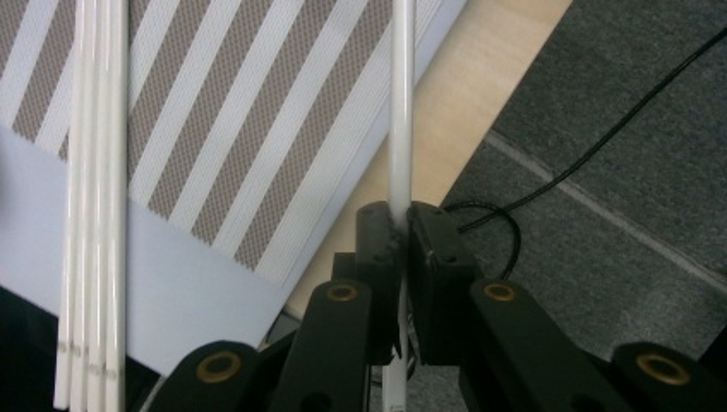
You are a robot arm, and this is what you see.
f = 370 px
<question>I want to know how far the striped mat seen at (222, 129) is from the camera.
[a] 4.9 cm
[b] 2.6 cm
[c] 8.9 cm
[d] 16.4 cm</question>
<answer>[d]</answer>
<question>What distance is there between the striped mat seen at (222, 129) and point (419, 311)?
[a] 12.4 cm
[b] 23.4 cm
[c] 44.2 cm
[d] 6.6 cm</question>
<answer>[a]</answer>
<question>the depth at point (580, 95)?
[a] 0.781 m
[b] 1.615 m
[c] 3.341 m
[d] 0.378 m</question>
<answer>[a]</answer>
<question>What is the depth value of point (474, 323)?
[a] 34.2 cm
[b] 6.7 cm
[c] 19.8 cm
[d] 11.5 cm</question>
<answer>[b]</answer>
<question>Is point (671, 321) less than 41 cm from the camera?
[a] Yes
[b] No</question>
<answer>[b]</answer>
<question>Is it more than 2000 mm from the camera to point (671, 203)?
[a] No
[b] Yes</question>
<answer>[a]</answer>
